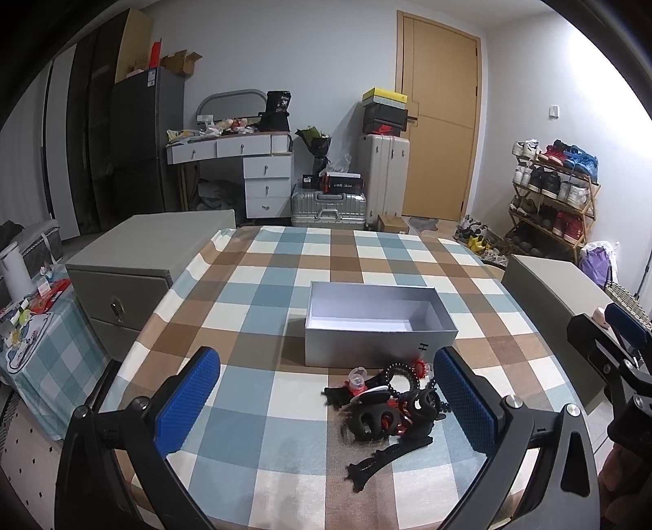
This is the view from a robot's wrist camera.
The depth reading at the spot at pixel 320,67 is 1.55 meters.
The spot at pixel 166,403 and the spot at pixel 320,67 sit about 2.34 meters from each other.
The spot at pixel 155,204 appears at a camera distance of 1.60 meters.
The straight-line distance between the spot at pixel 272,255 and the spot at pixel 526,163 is 1.78 meters.
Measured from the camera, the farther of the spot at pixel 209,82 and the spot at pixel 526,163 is the spot at pixel 209,82.
